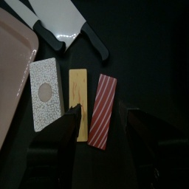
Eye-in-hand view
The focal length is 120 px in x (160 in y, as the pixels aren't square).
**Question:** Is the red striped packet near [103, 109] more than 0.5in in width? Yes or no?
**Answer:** yes

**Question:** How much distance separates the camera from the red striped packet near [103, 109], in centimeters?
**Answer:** The camera is 17.0cm from the red striped packet near [103, 109].

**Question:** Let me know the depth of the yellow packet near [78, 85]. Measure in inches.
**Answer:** About 6.7in.

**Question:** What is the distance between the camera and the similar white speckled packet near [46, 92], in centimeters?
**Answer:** The camera is 16.4cm from the similar white speckled packet near [46, 92].

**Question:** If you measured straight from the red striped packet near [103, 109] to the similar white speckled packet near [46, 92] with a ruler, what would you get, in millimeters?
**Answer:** roughly 84mm

